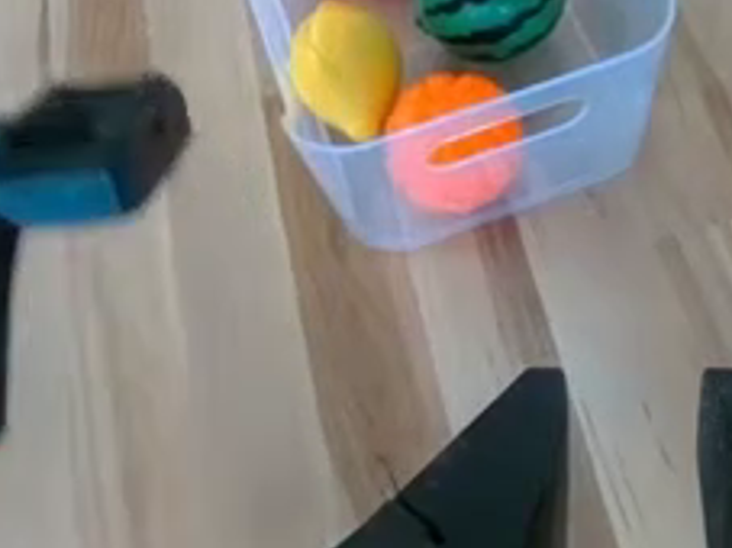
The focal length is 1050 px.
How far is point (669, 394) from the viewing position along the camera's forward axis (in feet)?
1.18

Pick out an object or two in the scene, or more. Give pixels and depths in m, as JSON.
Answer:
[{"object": "lemon", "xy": [343, 62], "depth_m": 0.396}]

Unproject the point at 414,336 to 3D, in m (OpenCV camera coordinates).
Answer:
(0.019, 0.023, 0.390)

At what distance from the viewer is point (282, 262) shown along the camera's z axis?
1.380 feet

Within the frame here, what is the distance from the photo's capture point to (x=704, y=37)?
0.43m

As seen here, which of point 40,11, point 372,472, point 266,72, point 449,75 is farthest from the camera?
point 40,11

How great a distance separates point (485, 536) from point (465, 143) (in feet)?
0.95

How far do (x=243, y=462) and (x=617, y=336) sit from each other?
141 mm

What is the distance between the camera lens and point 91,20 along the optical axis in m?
0.50

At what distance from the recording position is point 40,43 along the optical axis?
1.635 ft

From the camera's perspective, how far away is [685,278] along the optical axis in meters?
0.38

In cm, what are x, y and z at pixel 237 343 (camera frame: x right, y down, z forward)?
(-4.6, 2.6, 40.8)

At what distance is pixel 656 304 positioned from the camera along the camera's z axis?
14.79 inches

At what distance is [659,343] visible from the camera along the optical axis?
14.49 inches

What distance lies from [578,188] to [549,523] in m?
0.34

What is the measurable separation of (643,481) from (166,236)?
0.21 meters

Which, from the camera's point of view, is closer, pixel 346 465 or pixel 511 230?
pixel 346 465

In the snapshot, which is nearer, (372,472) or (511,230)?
(372,472)
